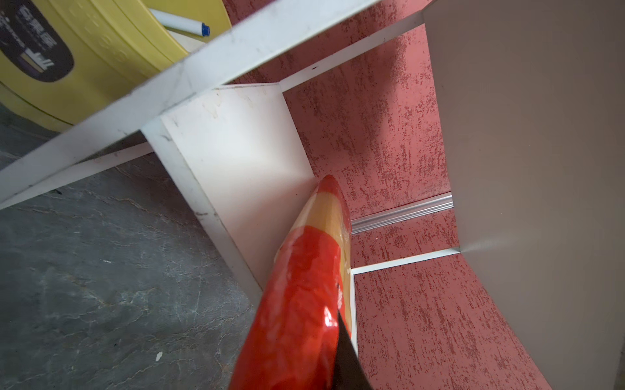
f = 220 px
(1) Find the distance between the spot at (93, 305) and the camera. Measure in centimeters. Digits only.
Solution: 17.8
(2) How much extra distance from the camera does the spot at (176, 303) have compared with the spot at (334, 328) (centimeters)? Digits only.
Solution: 17.5
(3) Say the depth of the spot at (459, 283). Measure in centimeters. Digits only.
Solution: 56.0
